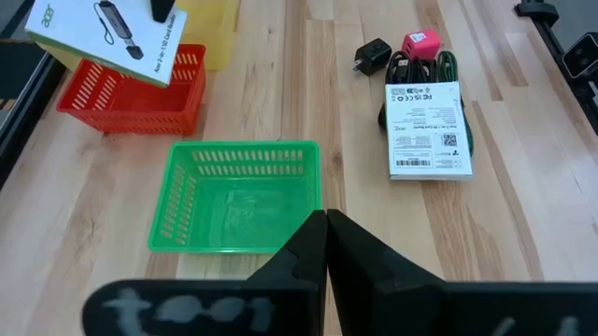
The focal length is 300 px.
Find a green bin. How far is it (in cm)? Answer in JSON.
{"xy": [241, 190], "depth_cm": 34.4}
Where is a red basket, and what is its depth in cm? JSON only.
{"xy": [152, 113], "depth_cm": 33.9}
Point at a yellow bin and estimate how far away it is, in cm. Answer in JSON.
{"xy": [210, 22], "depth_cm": 49.2}
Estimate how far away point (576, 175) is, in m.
0.349
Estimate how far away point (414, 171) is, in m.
0.324
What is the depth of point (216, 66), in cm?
43.5
